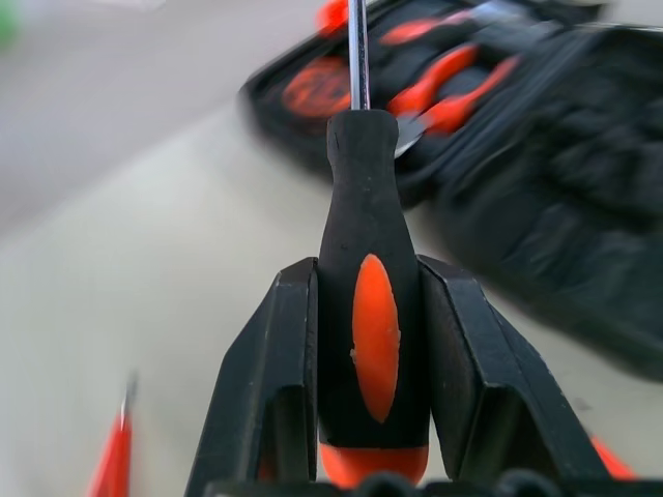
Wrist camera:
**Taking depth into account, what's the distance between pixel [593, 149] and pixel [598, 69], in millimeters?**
80

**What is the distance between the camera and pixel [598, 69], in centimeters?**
26.5

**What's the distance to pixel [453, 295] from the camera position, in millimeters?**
70

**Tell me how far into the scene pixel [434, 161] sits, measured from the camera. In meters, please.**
0.211

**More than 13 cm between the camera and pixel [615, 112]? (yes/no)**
yes

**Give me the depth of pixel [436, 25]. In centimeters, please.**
29.5

